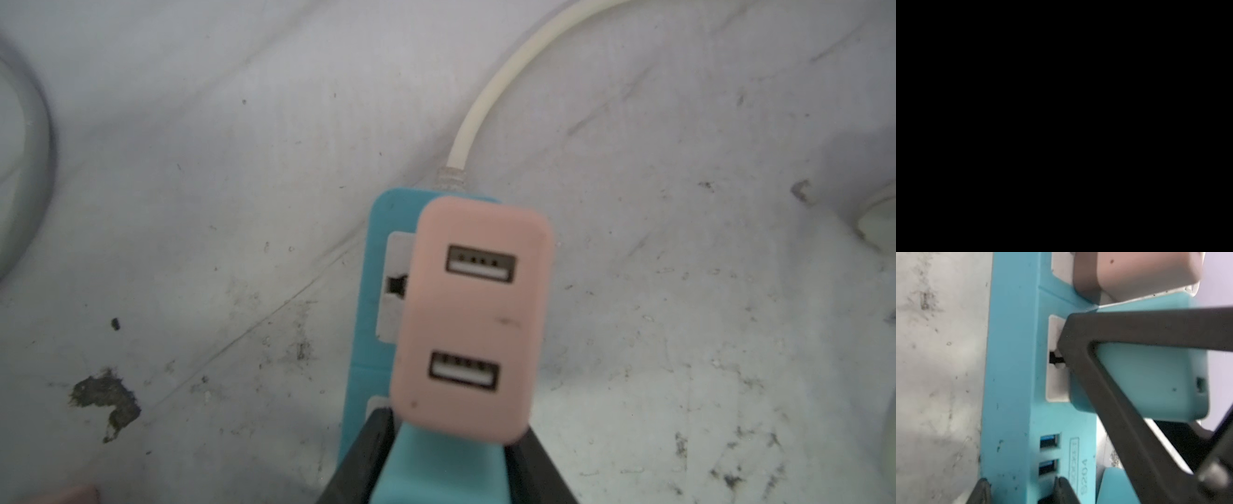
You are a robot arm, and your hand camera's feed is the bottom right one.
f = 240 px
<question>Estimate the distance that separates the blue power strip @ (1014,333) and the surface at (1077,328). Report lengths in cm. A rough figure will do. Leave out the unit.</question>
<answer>3</answer>
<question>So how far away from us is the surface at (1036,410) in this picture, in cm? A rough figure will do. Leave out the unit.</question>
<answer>9</answer>
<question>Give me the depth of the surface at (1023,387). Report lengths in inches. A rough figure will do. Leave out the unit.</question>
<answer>4</answer>
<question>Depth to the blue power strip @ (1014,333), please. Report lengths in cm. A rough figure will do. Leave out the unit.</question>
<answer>10</answer>
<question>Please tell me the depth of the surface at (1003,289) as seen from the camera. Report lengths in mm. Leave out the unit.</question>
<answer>102</answer>
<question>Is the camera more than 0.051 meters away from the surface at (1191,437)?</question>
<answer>yes</answer>
